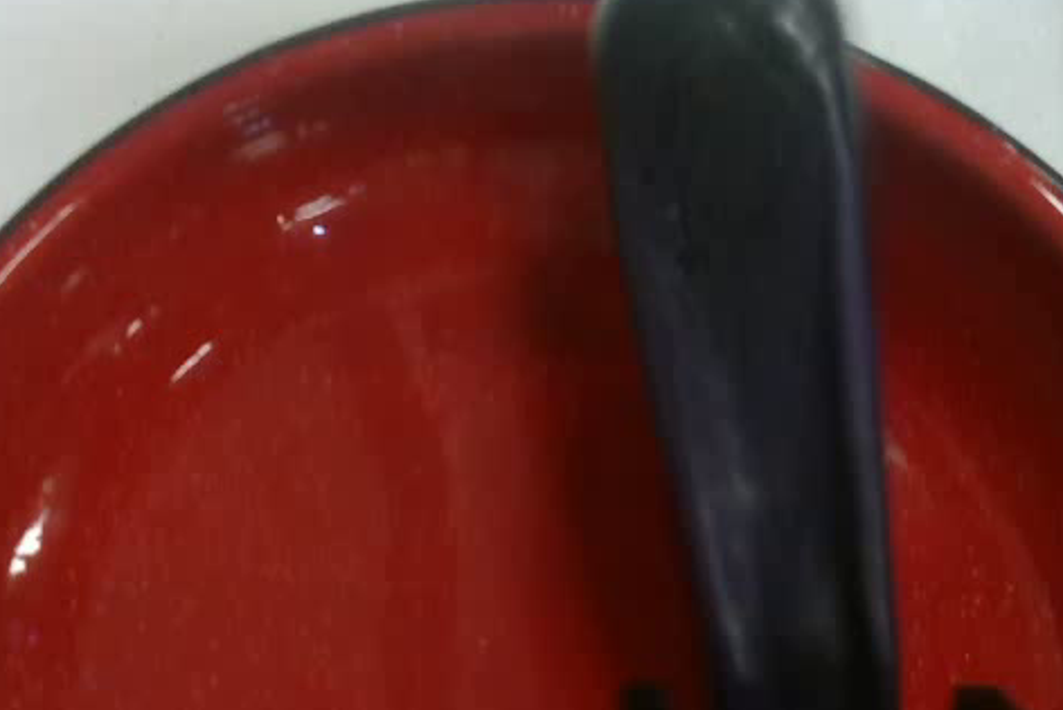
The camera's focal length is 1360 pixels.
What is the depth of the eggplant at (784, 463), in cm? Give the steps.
Real span ≈ 3.1 cm
Edge pixels: (678, 478), (884, 450)
Span in the image = √((884 - 678)² + (478 - 450)²) = 208 px
Distance = focal length · real span / span in the image = 1360 · 3.1 / 208 = 20.3 cm
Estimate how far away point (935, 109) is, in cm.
22.1
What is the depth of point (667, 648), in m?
0.247
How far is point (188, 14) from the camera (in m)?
0.283
